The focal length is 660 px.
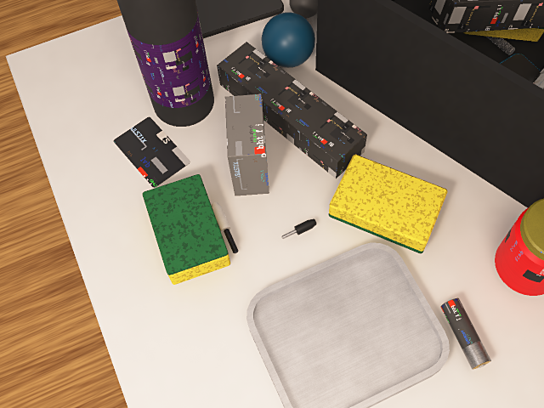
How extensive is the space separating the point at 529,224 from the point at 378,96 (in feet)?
0.819

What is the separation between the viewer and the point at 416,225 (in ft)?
2.328

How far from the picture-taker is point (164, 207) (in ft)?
2.371

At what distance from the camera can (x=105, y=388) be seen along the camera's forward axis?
133.7 cm

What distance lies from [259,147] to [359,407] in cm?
27.8

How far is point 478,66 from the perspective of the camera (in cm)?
63.4

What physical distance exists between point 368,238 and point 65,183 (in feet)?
1.171

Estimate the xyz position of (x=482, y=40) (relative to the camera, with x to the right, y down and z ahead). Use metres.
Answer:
(0.272, -0.212, 0.852)

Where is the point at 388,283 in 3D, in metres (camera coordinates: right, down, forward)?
(0.124, 0.085, 0.709)

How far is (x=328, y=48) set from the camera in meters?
0.788

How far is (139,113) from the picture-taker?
82.3cm

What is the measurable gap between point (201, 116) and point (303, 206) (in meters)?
0.170

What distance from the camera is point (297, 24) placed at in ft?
2.607

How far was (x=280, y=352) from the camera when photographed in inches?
26.77

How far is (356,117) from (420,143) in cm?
8.3

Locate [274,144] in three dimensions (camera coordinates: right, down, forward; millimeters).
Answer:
(4, -72, 796)

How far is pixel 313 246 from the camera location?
2.409ft

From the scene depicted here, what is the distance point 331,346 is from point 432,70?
304 mm
